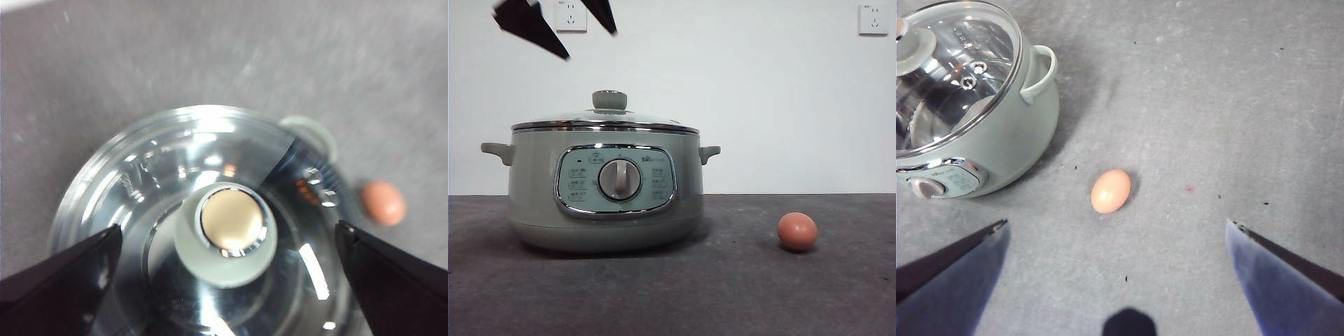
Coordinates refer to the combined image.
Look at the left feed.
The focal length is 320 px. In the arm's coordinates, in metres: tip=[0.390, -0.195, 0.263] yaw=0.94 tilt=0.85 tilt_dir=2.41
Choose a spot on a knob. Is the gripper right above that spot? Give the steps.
Knob: pixel (231, 231)
Where the gripper would land: (214, 270)
Offset right in the picture: about 0.008 m
Offset up in the picture: about 0.018 m
Picture right, in the arm's axes = (cos(yaw), sin(yaw)) = (cos(0.94), sin(0.94)) = (0.590, 0.808)
Picture up, in the arm's axes = (-sin(yaw), cos(yaw)) = (-0.808, 0.590)
Move = offset right * picture right + offset up * picture up = 0.008 * (0.590, 0.808) + 0.018 * (-0.808, 0.590) = (-0.010, 0.017) m
Goal = tip + move = (0.390, -0.195) + (-0.010, 0.017) = (0.380, -0.178) m
Distance to move = sqrt((-0.010)^2 + 0.017^2) = 0.01972 m
Lined up (within 0.02 m)? 0.01972 < 0.02, so yes
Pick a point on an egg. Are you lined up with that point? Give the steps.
Egg: pixel (383, 203)
Where the gripper would land: (214, 270)
Offset right in the picture: about 0.217 m
Offset up in the picture: about 0.109 m
Picture right, in the arm's axes = (cos(yaw), sin(yaw)) = (cos(0.94), sin(0.94)) = (0.590, 0.808)
Picture up, in the arm's axes = (-sin(yaw), cos(yaw)) = (-0.808, 0.590)
Move = offset right * picture right + offset up * picture up = 0.217 * (0.590, 0.808) + 0.109 * (-0.808, 0.590) = (0.040, 0.240) m
Goal = tip + move = (0.390, -0.195) + (0.040, 0.240) = (0.430, 0.045) m
Distance to move = sqrt(0.040^2 + 0.240^2) = 0.243 m
Lined up (within 0.02 m)? 0.243 >= 0.02, so no
